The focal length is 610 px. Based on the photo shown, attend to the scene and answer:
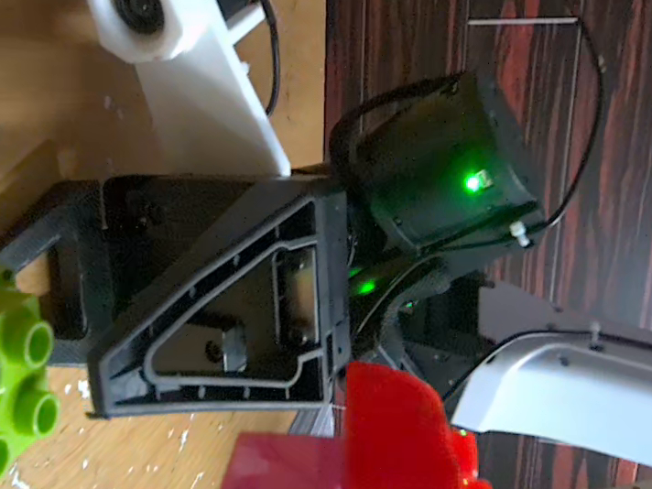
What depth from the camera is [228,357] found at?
181mm

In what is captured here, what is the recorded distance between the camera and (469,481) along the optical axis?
0.131m

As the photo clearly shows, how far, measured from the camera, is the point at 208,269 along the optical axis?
0.177 m

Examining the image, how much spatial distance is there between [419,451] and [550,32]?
2.096 ft

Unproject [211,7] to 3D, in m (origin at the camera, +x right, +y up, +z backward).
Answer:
(-0.036, 0.069, -0.190)

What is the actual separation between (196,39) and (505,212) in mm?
131

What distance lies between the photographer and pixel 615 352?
12.23 inches

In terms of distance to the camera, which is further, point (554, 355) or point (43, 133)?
point (554, 355)

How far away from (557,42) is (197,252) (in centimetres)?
60.1

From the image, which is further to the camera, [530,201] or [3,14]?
[530,201]

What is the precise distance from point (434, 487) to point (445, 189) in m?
0.144

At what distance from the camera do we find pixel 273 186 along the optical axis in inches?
7.59

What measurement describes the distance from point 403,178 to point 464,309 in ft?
0.278

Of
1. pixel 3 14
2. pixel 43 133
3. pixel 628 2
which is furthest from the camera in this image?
pixel 628 2

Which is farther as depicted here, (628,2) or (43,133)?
(628,2)

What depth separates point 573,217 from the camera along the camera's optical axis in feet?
2.326

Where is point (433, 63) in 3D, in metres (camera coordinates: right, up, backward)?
(0.118, 0.189, -0.701)

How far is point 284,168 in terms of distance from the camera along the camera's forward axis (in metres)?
0.223

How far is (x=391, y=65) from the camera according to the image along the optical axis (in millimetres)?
709

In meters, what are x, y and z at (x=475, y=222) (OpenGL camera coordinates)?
(0.058, 0.008, -0.247)

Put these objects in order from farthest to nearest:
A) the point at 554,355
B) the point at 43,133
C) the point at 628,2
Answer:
1. the point at 628,2
2. the point at 554,355
3. the point at 43,133

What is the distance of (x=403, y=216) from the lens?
252mm
